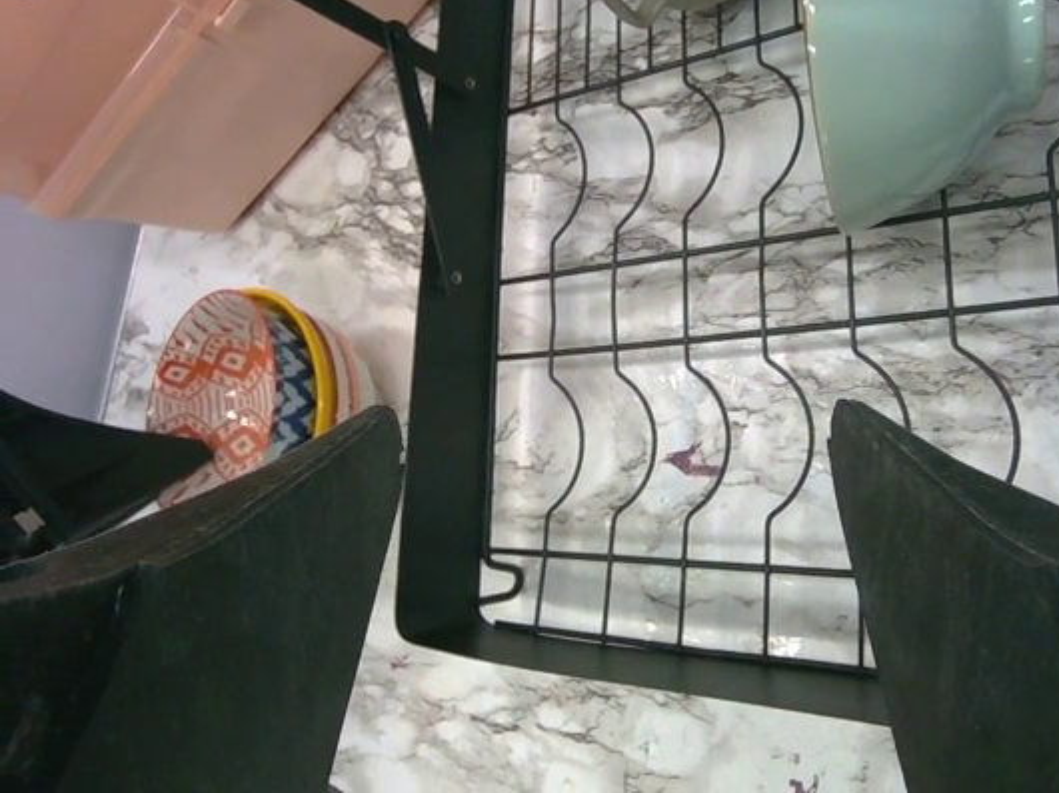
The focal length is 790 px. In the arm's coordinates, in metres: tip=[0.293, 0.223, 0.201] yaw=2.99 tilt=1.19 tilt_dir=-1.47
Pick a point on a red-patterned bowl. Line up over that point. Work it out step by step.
Red-patterned bowl: at (214, 374)
Spot straight below the gripper: (879, 468)
Error right in the image ≈ -0.311 m
Error up in the image ≈ 0.055 m
Image right, in the arm's axes = (cos(yaw), sin(yaw)) = (cos(2.99), sin(2.99)) = (-0.989, 0.151)
Image up, in the arm's axes = (-sin(yaw), cos(yaw)) = (-0.151, -0.989)
Move = error right × image right + error up × image up = -0.311 × (-0.989, 0.151) + 0.055 × (-0.151, -0.989) = (0.299, -0.101) m
New position = tip + move = (0.293, 0.223) + (0.299, -0.101) = (0.592, 0.122) m
Distance to move = √(0.299² + (-0.101)²) = 0.316 m
Lined up before moving (within 0.02 m)? 0.316 ≥ 0.02, so no
